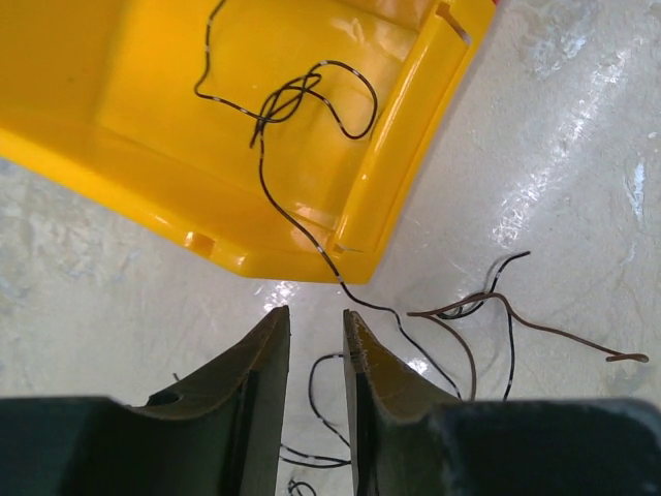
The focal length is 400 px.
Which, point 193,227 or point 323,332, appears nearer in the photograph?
point 193,227

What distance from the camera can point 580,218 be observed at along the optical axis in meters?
0.183

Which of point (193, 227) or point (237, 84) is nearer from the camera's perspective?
point (193, 227)

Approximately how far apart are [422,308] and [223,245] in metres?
0.112

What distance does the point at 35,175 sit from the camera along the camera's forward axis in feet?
0.739

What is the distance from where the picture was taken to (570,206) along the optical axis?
0.183 m

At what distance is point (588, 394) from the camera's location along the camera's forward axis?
0.196 meters

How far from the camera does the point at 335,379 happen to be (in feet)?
0.710

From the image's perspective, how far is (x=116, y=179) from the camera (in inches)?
5.28

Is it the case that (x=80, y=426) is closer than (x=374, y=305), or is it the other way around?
(x=80, y=426)

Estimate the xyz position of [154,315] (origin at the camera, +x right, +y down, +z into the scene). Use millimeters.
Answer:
(-104, 37, 228)

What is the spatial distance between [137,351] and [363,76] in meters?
0.196

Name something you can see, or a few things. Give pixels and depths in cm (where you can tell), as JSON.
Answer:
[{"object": "black strand", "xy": [281, 104]}, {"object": "yellow bin", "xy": [156, 62], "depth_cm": 20.1}]

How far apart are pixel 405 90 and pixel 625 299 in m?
0.142

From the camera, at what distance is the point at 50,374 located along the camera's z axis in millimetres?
247

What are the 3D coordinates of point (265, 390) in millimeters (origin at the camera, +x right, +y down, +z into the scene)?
(-17, 33, 97)

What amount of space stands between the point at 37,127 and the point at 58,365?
16.0 cm

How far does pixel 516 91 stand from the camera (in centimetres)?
17.9
